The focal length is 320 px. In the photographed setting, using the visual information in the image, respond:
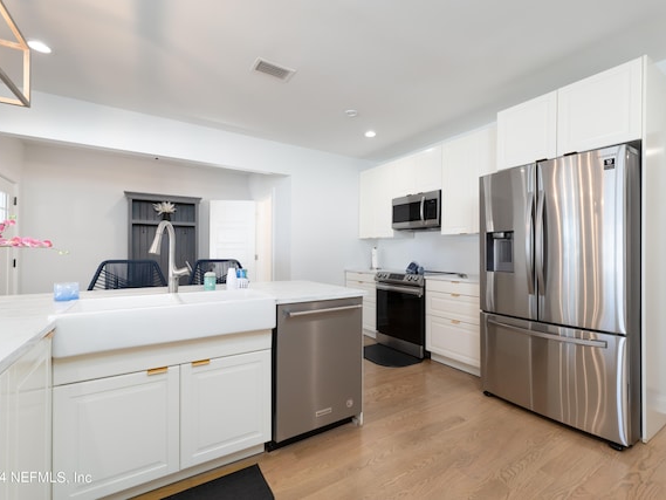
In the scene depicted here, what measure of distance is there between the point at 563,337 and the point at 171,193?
519cm

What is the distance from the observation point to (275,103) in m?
3.07

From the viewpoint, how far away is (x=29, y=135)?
2.83m

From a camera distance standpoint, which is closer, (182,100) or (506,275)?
(506,275)

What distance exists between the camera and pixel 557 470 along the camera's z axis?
1.74 m

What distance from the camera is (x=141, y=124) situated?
3298mm

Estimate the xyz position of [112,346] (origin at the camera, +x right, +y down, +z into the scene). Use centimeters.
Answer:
(-97, 42, 141)

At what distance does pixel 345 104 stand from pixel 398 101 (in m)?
0.51

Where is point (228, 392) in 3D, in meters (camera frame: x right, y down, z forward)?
(-0.56, 0.78, 1.73)

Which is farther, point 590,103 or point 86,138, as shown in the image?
point 86,138

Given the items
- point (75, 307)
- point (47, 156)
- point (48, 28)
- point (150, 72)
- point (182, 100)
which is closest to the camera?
point (75, 307)

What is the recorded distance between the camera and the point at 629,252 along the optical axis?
1.89 metres

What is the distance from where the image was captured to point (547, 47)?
2.16m

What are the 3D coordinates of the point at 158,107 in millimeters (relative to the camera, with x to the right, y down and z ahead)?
(-1716, -1407, 3154)

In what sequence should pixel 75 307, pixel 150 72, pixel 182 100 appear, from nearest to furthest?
1. pixel 75 307
2. pixel 150 72
3. pixel 182 100

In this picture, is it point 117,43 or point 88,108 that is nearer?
point 117,43

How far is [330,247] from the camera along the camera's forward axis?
467 centimetres

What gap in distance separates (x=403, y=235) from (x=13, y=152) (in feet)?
15.6

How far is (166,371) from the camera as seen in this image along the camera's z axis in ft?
5.16

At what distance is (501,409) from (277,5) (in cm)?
317

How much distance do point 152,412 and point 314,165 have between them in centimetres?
363

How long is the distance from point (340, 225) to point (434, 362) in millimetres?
2293

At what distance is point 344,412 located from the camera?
212 cm
